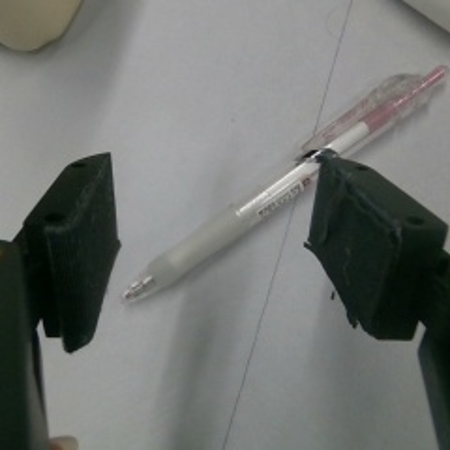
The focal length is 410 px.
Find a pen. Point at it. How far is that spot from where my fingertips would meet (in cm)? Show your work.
Where the fingertips would meet: pixel (205, 207), depth ≈ 10.8 cm
Pen: pixel (374, 115), depth ≈ 15.9 cm
Forward = object depth - fingertip depth = 15.9 - 10.8 = 5.1 cm
Right of the fingertips ≈ 6.8 cm
Down from the fingertips ≈ -3.9 cm
Distance = √(forward² + right² + down²) = √(5.1² + 6.8² + (-3.9)²) = 9.4 cm
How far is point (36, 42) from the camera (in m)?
0.180
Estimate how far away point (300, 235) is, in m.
0.154
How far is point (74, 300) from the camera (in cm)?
8.5
